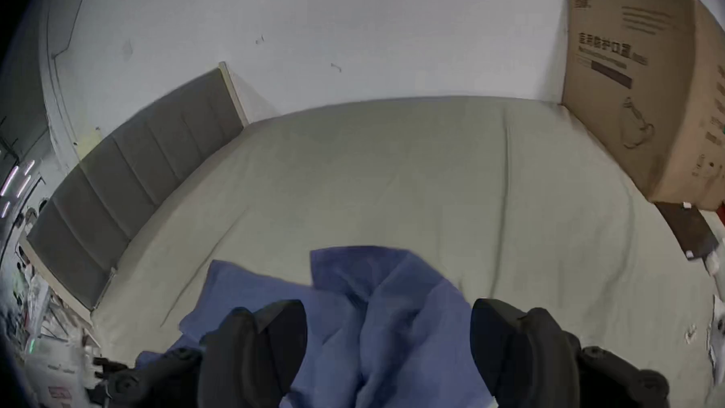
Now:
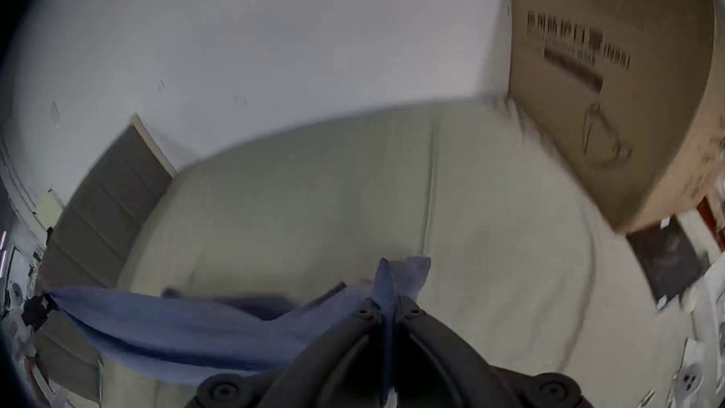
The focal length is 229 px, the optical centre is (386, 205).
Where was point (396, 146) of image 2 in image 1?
[477, 116]
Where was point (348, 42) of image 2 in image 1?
[438, 38]
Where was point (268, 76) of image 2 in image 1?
[363, 54]
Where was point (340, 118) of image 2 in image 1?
[425, 97]
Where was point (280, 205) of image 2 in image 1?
[379, 140]
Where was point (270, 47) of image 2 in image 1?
[371, 29]
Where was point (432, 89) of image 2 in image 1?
[500, 89]
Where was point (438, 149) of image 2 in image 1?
[511, 122]
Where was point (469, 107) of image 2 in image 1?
[532, 103]
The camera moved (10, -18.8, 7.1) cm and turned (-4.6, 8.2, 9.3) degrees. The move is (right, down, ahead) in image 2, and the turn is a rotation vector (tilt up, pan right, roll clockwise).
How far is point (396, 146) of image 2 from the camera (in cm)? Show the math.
In image 1: (477, 116)
Lens distortion: too large to triangulate
Depth by eye ≈ 50.3 cm
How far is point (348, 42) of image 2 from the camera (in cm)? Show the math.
In image 1: (438, 38)
Lens distortion: too large to triangulate
Depth by eye ≈ 55.8 cm
